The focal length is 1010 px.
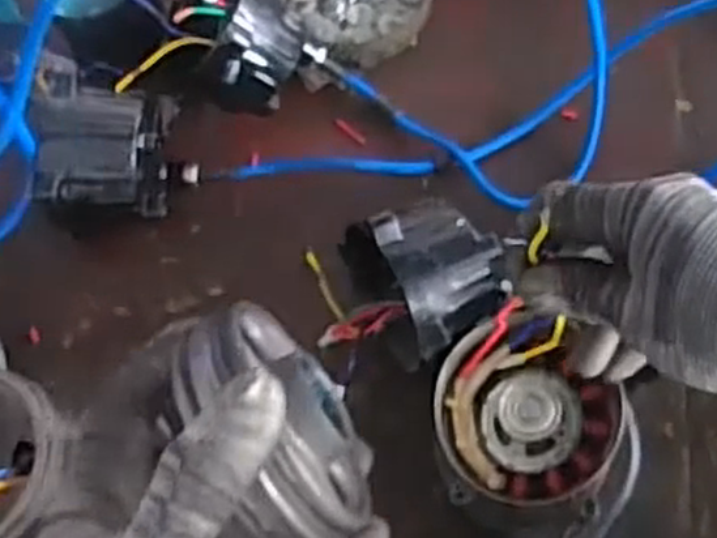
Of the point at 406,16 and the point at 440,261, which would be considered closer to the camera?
the point at 440,261

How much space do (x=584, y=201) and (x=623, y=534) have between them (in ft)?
0.94

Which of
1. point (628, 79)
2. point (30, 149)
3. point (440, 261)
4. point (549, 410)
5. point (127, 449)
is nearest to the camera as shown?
point (127, 449)

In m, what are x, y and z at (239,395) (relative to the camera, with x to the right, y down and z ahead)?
(-0.034, 0.037, 0.320)

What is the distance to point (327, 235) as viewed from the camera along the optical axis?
27.41 inches

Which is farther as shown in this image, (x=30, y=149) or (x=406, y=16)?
(x=406, y=16)

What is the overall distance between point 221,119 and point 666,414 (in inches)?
14.43

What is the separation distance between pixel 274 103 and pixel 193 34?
70mm

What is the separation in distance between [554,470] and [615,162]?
252 millimetres

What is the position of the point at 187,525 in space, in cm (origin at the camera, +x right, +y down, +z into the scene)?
(-4.6, 7.1, 30.6)

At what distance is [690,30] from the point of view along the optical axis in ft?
2.34

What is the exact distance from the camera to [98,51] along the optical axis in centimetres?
77.0

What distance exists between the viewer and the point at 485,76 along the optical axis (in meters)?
0.74

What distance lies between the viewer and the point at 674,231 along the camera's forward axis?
1.261 ft

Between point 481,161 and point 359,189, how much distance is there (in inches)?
3.36

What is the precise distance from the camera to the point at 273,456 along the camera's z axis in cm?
33.1

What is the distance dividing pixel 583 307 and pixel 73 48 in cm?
47.9

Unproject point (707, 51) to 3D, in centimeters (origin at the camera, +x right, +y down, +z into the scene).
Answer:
(25.5, -15.9, 70.7)

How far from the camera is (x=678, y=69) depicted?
70.6cm

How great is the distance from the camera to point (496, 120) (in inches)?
28.52

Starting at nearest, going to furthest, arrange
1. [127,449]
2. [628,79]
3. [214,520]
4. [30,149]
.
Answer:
[214,520]
[127,449]
[30,149]
[628,79]

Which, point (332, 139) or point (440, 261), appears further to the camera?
point (332, 139)

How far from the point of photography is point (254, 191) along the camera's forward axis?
715 mm
